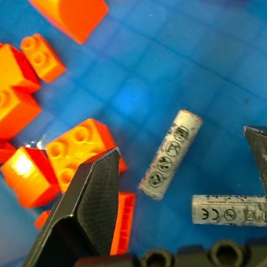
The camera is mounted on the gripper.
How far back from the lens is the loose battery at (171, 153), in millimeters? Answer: 117
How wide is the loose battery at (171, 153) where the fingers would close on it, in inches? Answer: 0.5
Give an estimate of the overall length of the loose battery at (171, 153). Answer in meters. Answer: 0.050
